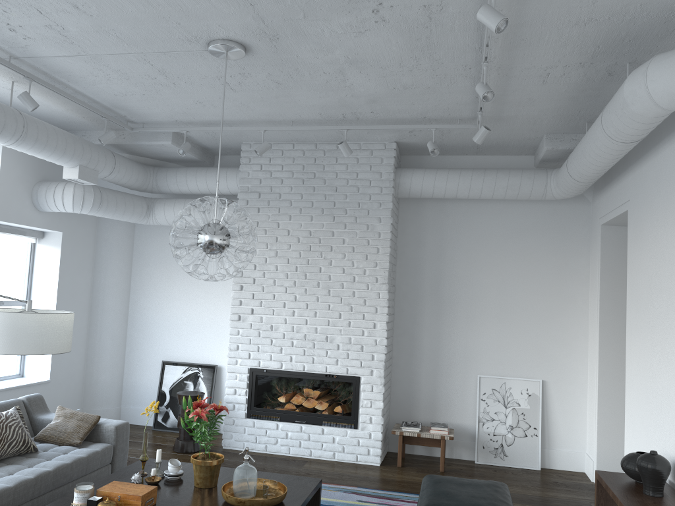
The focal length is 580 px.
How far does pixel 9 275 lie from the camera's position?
2609 cm

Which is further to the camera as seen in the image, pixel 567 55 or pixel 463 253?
pixel 463 253

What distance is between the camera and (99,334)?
22.3 ft

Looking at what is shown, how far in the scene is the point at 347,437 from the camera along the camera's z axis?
5.78 m

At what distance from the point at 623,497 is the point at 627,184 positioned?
2.59 meters

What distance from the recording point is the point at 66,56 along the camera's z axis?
4.15 meters

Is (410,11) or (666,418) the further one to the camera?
(666,418)

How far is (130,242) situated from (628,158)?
213 inches

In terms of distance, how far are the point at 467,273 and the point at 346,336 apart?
149cm

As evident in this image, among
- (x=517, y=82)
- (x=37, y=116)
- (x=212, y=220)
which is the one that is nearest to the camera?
(x=212, y=220)

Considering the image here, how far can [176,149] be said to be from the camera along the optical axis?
20.3ft

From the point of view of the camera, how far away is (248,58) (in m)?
4.02

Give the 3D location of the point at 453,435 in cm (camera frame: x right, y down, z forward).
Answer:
(113, 178, 569)

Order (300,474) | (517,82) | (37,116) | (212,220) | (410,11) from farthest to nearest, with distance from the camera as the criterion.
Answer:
(37,116)
(300,474)
(517,82)
(212,220)
(410,11)

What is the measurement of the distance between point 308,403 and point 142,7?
3.96 m

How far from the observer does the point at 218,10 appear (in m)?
3.36

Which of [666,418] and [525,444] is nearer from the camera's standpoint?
[666,418]

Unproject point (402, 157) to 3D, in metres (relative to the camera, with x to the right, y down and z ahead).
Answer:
(0.72, -1.07, 6.50)

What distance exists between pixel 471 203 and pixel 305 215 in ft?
5.90

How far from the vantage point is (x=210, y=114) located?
5347 millimetres

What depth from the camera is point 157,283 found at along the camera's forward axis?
22.9 ft

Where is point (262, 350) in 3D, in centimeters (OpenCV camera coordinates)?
(-78, 100, 602)

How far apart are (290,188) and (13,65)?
2.72 meters
